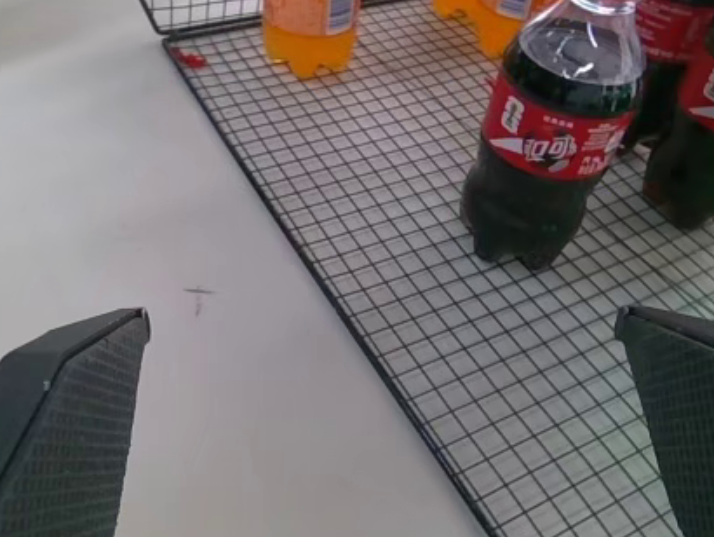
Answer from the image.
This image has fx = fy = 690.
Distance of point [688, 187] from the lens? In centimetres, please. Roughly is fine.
37 centimetres

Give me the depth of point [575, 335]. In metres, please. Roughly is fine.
0.33 metres

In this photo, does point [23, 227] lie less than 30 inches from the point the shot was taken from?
yes

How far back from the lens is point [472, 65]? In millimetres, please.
488 millimetres

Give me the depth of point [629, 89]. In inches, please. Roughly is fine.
11 inches

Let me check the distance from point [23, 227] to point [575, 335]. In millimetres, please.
277 millimetres

